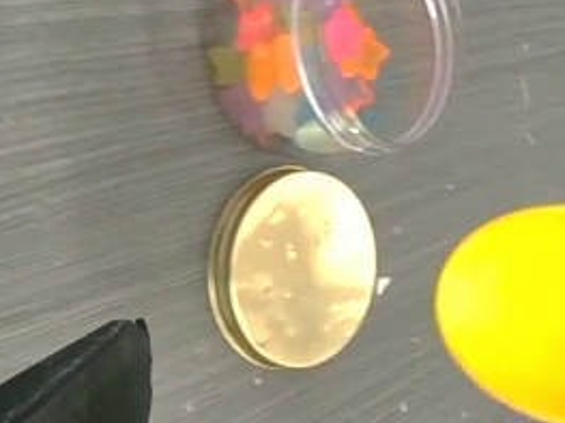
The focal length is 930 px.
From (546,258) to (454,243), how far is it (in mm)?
249

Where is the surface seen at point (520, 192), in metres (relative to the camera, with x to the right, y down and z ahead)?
(0.135, -0.011, 0.512)

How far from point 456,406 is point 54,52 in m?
0.274

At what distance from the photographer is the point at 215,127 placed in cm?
36.9

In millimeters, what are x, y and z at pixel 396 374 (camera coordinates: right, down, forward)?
(56, 79, 444)

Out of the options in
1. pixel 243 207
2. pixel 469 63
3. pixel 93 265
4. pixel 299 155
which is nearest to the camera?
pixel 93 265

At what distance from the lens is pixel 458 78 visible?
47.1cm

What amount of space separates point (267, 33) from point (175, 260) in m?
0.092

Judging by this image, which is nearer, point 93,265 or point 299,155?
point 93,265

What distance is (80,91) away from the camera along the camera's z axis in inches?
13.01

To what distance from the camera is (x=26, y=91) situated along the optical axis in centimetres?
31.7

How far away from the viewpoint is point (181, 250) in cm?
36.0

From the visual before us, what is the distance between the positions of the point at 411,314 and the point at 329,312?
6.7cm

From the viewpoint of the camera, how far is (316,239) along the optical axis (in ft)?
1.284

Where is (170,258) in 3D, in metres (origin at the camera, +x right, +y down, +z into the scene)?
(-0.041, 0.018, 0.356)

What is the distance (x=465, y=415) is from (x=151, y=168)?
0.232 m

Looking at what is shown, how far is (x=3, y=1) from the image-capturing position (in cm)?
31.1

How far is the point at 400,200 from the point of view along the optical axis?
443 millimetres

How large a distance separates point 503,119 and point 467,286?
291 millimetres

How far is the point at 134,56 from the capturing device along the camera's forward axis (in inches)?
13.53

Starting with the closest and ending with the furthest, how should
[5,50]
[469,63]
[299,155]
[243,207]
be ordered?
[5,50], [243,207], [299,155], [469,63]

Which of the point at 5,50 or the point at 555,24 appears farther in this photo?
the point at 555,24
